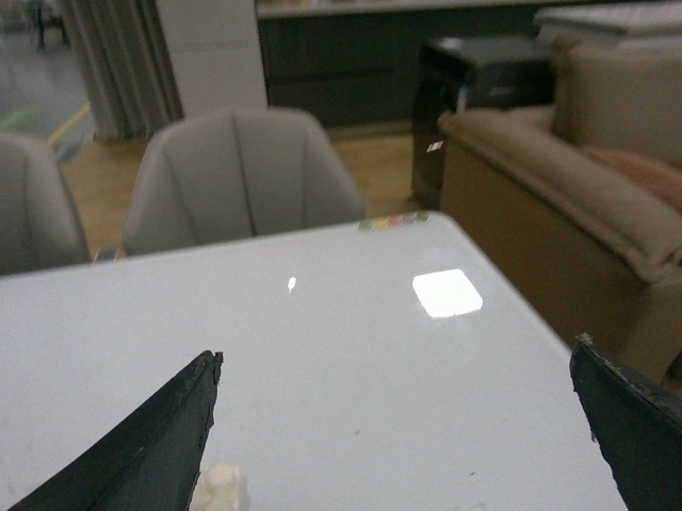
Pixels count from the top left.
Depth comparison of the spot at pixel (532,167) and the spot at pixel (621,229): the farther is the spot at pixel (532,167).
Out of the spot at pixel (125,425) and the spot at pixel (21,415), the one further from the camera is the spot at pixel (21,415).
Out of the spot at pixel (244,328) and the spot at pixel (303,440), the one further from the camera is the spot at pixel (244,328).
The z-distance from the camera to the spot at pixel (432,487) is 0.416 meters.
